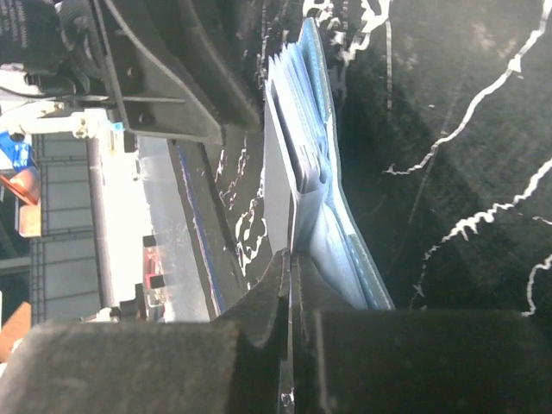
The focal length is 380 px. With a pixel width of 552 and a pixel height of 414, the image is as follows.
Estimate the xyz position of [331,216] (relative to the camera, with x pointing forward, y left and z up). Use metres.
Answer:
(0.130, -0.020, -0.004)

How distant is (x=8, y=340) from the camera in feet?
7.36

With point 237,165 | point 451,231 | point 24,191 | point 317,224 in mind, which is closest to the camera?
point 451,231

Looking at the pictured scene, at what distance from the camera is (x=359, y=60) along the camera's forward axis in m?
0.15

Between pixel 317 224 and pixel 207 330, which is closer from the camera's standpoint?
pixel 207 330

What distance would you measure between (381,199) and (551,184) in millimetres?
63

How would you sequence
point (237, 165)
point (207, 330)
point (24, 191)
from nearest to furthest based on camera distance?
point (207, 330)
point (237, 165)
point (24, 191)

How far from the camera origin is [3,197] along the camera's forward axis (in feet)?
8.92

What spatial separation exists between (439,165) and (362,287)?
4.6 centimetres

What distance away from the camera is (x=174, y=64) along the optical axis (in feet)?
0.72

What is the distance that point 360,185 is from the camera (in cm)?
15.4

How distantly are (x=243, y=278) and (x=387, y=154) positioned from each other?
0.21 metres

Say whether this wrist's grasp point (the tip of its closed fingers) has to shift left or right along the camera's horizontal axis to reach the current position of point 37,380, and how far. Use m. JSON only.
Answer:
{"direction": "left", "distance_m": 0.020}

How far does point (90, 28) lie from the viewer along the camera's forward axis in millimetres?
244

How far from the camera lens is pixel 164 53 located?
0.724 feet

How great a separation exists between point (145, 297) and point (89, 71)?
2.878 ft

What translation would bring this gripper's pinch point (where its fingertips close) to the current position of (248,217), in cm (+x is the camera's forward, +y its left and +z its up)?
(13.4, 2.1, 1.1)

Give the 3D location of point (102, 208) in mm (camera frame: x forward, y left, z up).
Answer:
(2572, 1162, -10)

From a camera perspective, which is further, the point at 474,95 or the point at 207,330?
the point at 474,95

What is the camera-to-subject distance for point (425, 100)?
0.12 metres

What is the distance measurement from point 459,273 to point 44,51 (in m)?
0.30

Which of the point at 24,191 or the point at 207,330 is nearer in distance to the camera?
the point at 207,330

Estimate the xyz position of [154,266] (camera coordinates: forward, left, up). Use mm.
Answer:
(945, 299, -147)

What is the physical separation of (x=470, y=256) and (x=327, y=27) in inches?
4.56

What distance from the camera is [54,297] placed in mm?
2191

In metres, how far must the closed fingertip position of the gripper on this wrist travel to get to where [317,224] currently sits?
0.02

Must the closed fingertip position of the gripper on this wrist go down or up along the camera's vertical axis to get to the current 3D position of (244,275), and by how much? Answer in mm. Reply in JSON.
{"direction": "down", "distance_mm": 37}
